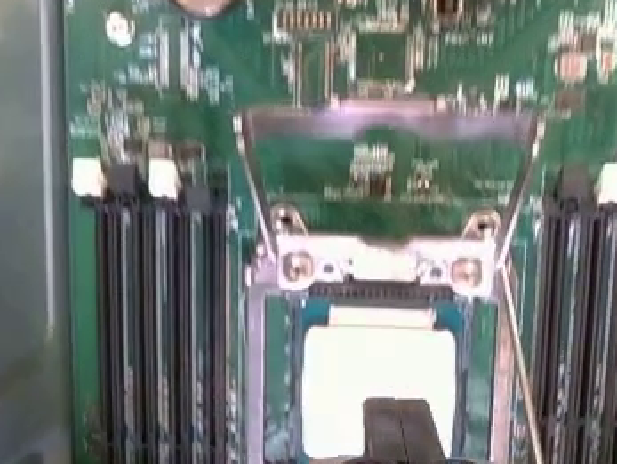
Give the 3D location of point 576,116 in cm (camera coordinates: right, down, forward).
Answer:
(7.2, -3.1, 18.5)

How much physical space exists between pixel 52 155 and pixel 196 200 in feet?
0.156

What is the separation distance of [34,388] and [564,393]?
146mm

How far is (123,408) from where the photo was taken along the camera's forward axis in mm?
209

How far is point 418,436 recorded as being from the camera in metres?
0.132

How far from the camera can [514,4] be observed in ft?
0.598

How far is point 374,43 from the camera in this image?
188 millimetres

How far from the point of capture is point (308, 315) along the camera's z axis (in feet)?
0.639

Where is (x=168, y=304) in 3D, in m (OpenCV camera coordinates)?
(-0.040, 0.021, 0.202)

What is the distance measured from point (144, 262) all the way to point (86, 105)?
4.7 cm

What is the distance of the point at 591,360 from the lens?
7.51 inches

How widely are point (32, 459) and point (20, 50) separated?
0.365 ft

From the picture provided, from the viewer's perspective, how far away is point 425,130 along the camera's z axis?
190mm

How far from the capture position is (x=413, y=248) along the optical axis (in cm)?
19.1

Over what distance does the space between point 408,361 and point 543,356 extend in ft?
0.125

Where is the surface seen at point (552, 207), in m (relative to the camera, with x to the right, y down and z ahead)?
(0.063, -0.006, 0.177)

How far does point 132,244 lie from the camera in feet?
0.650

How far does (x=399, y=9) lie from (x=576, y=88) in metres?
0.052
